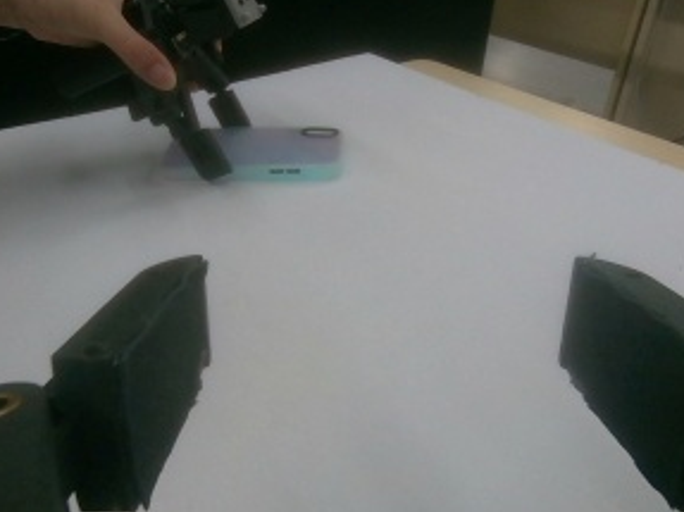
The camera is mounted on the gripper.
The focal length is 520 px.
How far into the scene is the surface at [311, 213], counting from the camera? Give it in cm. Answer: 36.7 cm
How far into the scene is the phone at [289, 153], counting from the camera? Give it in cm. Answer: 42.0 cm
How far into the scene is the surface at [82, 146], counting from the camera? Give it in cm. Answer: 46.5 cm
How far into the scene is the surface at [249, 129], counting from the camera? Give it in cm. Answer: 45.3 cm
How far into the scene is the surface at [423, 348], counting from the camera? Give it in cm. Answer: 26.2 cm
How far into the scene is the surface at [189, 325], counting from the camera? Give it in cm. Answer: 8.4 cm
